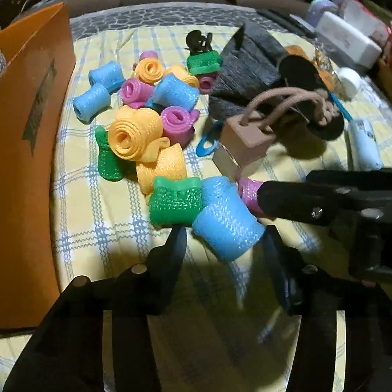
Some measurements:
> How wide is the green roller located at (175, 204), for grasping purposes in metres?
0.030
